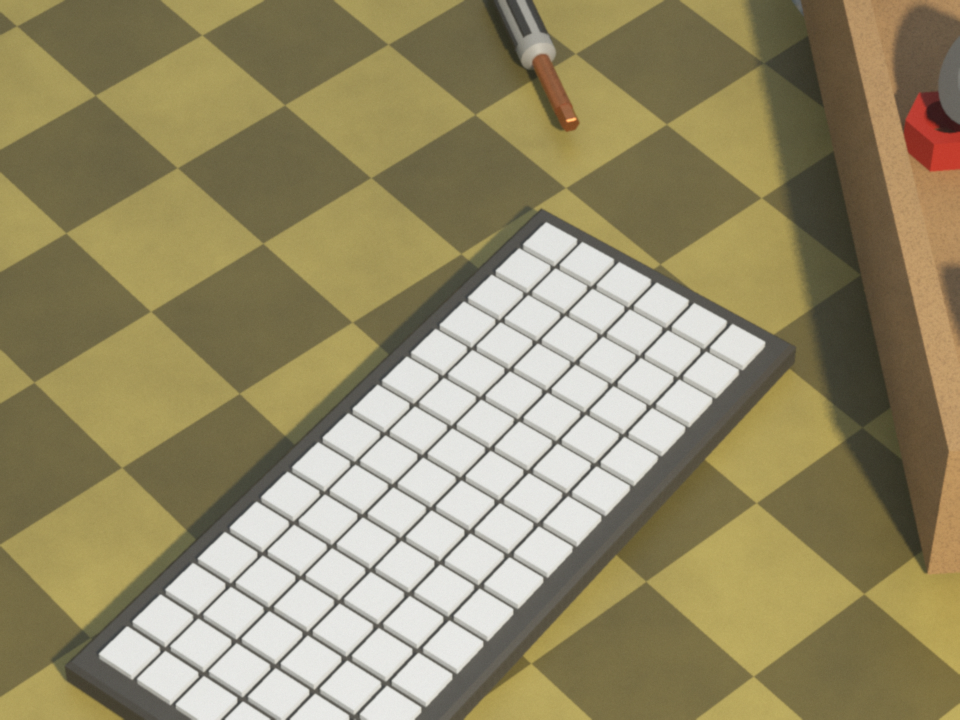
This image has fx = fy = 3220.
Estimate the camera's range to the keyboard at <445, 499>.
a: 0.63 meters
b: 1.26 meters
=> b
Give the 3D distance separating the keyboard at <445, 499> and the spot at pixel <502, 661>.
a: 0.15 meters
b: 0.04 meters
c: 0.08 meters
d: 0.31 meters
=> c
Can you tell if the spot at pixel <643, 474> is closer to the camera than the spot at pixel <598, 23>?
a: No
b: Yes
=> b
